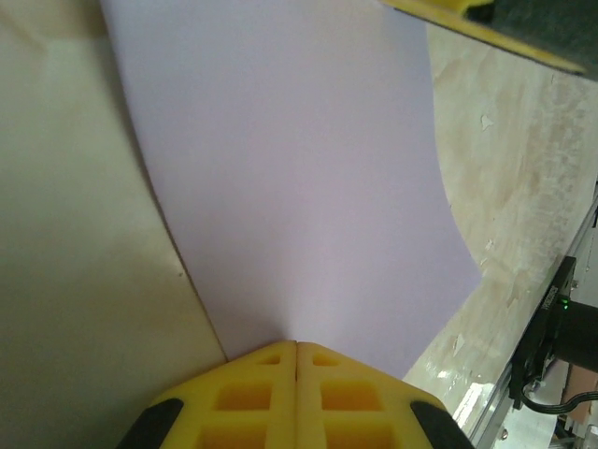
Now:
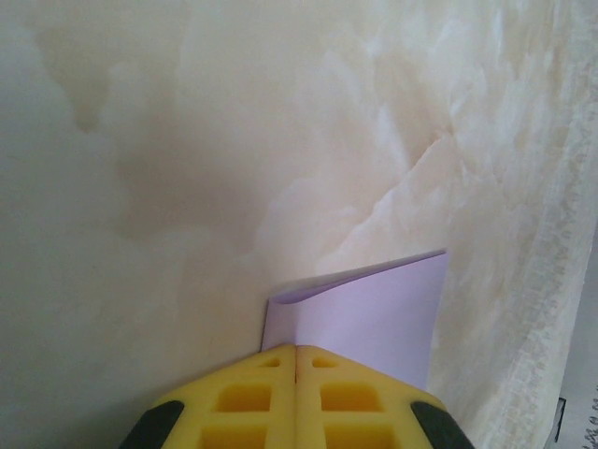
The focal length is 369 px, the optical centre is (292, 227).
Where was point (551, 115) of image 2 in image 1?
out of view
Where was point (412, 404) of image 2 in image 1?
on the gripper
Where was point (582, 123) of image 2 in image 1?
out of view
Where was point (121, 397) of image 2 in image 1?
moved
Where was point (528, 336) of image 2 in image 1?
out of view
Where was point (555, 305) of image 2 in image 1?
out of view
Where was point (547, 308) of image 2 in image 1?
out of view
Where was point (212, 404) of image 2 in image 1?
on the gripper
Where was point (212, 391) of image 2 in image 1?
on the gripper
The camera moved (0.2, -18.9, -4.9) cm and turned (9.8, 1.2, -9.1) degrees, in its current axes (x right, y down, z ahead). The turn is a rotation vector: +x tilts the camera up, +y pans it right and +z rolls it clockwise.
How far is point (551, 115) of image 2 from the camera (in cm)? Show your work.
Match in image 1: out of view, so can't triangulate
Estimated depth ≈ 22.5 cm
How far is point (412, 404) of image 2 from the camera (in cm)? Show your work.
Match in image 1: it moves with the camera, so can't triangulate
Estimated depth ≈ 6.3 cm
